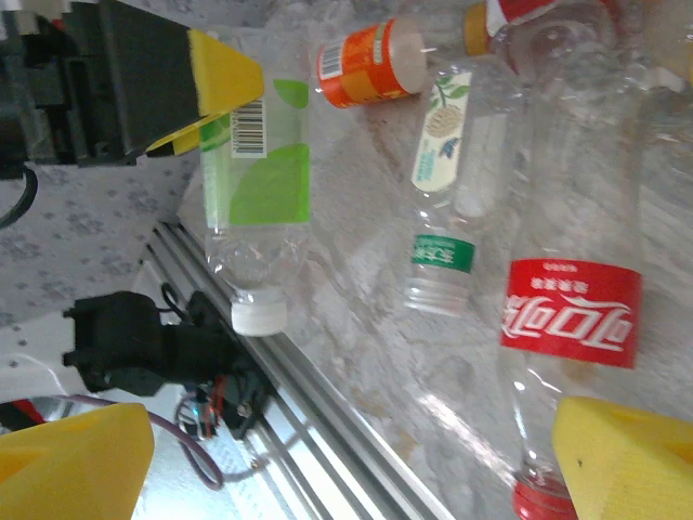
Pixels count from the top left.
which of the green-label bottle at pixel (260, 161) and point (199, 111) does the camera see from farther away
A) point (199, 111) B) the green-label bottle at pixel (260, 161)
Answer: B
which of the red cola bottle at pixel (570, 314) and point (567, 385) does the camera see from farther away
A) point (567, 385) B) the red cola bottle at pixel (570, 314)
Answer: A
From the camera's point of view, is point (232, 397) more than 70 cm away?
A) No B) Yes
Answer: A
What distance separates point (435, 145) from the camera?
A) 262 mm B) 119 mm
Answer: A
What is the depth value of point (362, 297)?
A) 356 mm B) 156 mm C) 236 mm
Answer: A
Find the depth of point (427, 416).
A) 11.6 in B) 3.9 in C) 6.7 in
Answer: A
